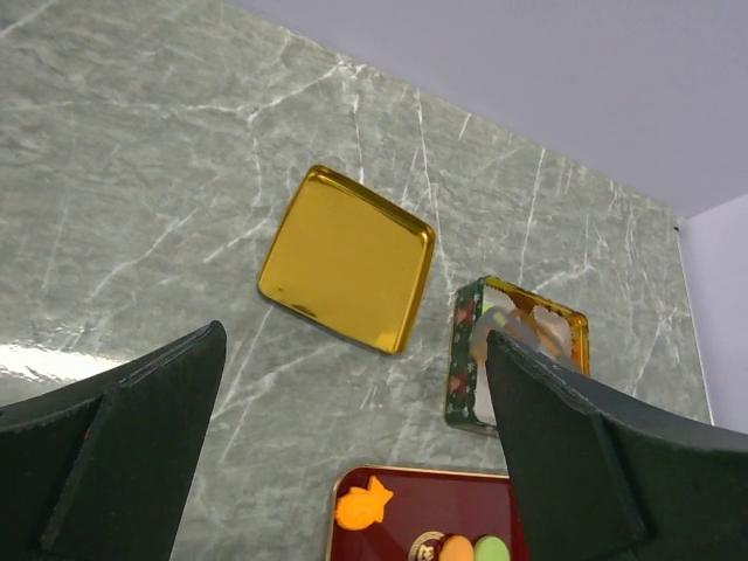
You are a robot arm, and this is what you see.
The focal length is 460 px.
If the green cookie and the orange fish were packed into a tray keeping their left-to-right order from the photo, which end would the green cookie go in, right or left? Right.
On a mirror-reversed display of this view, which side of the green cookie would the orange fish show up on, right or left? Right.
